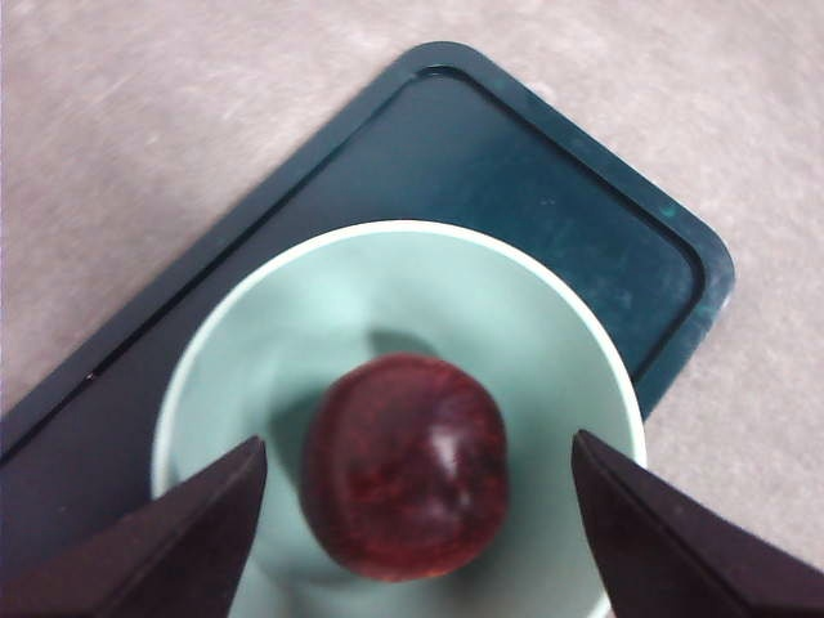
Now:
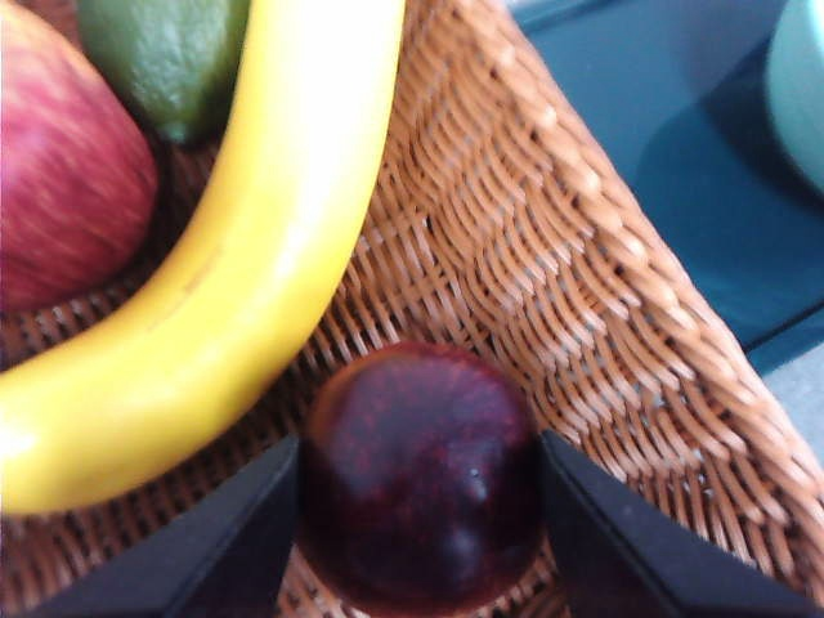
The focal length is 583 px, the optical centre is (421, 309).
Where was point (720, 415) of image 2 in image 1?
out of view
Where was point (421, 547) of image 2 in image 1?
moved
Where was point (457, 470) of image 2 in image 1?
moved
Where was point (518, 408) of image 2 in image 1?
moved
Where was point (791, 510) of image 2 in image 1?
out of view
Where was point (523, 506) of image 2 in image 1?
moved
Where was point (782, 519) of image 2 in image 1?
out of view
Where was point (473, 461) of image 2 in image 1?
moved
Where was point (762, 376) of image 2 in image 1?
out of view
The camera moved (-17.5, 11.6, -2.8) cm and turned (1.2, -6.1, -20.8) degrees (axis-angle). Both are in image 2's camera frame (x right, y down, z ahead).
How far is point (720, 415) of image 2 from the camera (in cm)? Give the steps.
Same point in image 1: out of view, so can't triangulate
Depth ~ 13.3 cm
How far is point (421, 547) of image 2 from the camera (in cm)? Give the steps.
Same point in image 1: it moved, so can't triangulate
Depth ~ 10.6 cm
